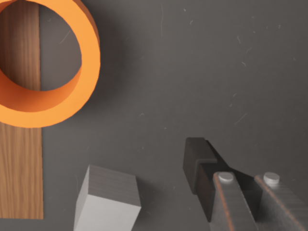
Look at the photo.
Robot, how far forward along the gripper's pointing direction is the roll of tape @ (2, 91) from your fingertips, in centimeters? roughly 10.7 cm
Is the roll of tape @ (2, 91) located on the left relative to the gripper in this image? yes
